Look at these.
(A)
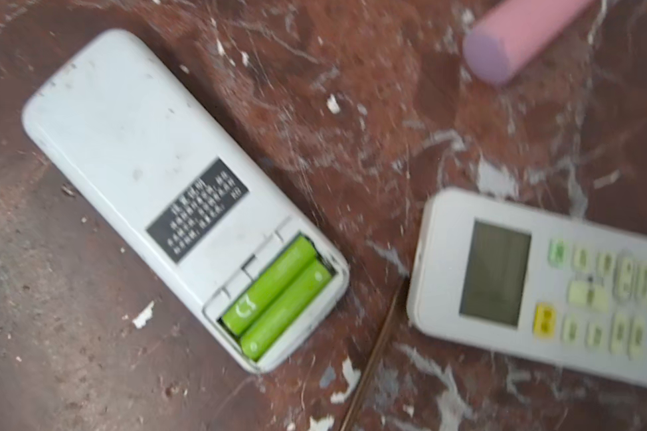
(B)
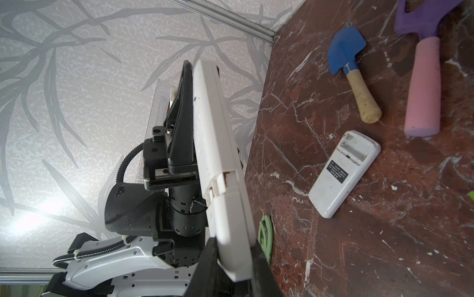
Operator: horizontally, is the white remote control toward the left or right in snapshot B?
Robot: Right.
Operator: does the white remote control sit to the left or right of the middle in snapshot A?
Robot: Left.
